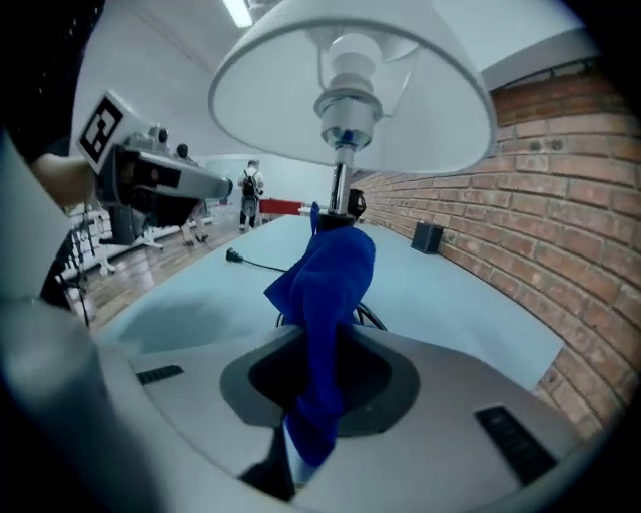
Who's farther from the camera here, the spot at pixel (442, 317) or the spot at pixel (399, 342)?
the spot at pixel (442, 317)
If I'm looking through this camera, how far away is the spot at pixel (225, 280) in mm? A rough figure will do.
245 mm
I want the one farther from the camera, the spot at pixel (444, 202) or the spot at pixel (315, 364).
the spot at pixel (444, 202)
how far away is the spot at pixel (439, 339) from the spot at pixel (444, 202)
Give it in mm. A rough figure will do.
661 mm
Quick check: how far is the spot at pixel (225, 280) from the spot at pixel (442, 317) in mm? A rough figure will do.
387 mm
